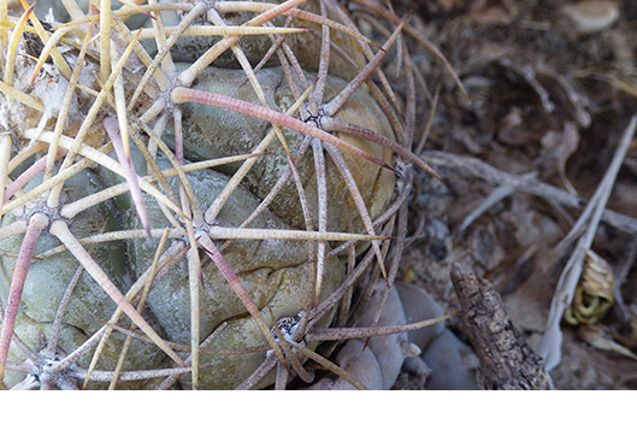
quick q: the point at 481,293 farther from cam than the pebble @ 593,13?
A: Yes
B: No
B
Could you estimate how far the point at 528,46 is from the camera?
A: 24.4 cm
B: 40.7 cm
A
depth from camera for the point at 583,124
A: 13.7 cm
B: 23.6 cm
B
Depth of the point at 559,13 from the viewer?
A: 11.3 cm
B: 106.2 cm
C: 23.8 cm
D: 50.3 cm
C
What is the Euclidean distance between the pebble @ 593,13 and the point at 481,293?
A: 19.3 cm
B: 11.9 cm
B
